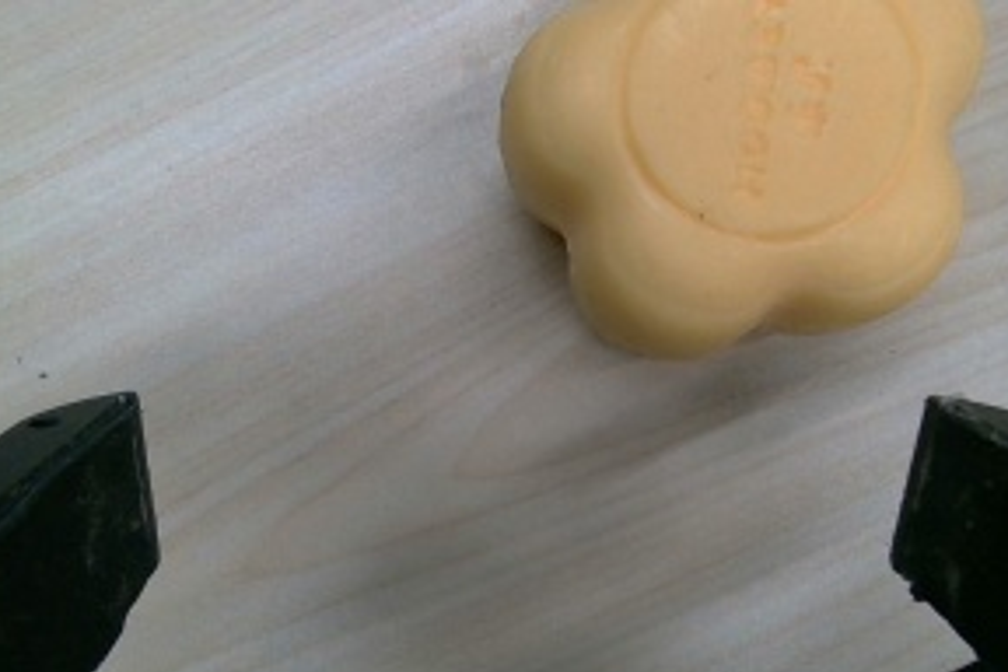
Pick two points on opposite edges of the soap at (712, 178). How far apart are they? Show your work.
Physical span ≈ 5.9 cm
Edges: (509, 178), (957, 178)
Apparent span = 957 − 509 = 448 px
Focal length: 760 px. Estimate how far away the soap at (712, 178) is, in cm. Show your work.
Depth = focal length × physical span / apparent span = 760 × 5.9 / 448 = 10.0 cm
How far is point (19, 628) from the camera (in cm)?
6.8
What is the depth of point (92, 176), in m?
0.134
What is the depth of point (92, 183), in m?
0.134
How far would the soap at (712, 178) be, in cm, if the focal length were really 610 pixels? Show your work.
Depth = focal length × physical span / apparent span = 610 × 5.9 / 448 = 8.0 cm
